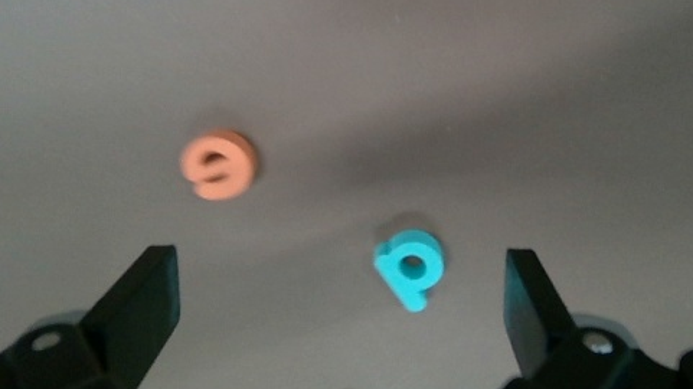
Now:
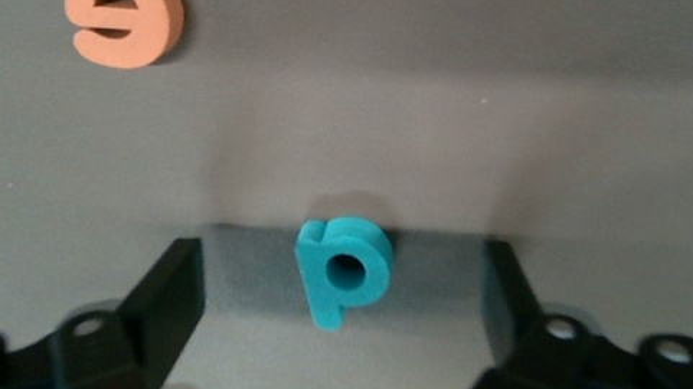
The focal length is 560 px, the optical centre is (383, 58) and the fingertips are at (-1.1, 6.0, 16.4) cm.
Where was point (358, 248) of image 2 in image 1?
[416, 249]
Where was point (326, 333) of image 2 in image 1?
[419, 315]
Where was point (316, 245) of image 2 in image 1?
[387, 257]
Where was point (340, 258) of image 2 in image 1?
[406, 259]
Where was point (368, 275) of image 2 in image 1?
[428, 266]
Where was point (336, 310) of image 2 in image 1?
[417, 294]
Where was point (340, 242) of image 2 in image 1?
[403, 249]
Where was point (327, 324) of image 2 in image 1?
[415, 306]
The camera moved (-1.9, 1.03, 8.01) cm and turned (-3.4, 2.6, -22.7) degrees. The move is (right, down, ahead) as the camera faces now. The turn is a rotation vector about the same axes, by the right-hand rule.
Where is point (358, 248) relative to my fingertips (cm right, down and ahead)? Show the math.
In image 1: (416, 249)
Lens distortion: small
Without the rotation = (416, 249) rotated by (3.4, -2.6, 22.7) degrees = (322, 207)
Disparity in y = 207 − 248 = -41 px
Pixels from centre = 207 − 58 = 149 px
Depth = (focal length × move down − pixels from centre × move ahead) ÷ disparity = (560 × 1.03 − 149 × 8.01) ÷ (-41) = (576.8 − 1193.49) ÷ (-41) = -616.69 ÷ (-41) = 15.0 cm
Right of the camera = (x − centre x) × depth ÷ focal length = (358 − 383) × 15.0 ÷ 560 = -0.7 cm
Down from the camera = (y − centre y) × depth ÷ focal length = (248 − 58) × 15.0 ÷ 560 = 5.1 cm
Offset = (right, down, depth) − fingertips = (-0.7, 5.1, 15.0) − (-1.1, 6.0, 16.4) = (0.4, -0.9, -1.4) cm
Between the fingers? maybe
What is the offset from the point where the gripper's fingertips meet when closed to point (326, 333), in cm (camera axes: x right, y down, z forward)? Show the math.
In image 1: (419, 315)
Lens distortion: small
Without the rotation = (419, 315) rotated by (3.4, -2.6, 22.7) degrees = (300, 266)
Disparity in y = 266 − 333 = -67 px
Pixels from centre = 266 − 58 = 208 px
Depth = (focal length × move down − pixels from centre × move ahead) ÷ disparity = (560 × 1.03 − 208 × 8.01) ÷ (-67) = (576.8 − 1666.08) ÷ (-67) = -1089.28 ÷ (-67) = 16.3 cm
Right of the camera = (x − centre x) × depth ÷ focal length = (326 − 383) × 16.3 ÷ 560 = -1.7 cm
Down from the camera = (y − centre y) × depth ÷ focal length = (333 − 58) × 16.3 ÷ 560 = 8.0 cm
Offset = (right, down, depth) − fingertips = (-1.7, 8.0, 16.3) − (-1.1, 6.0, 16.4) = (-0.6, 2.0, -0.1) cm
Between the fingers? no
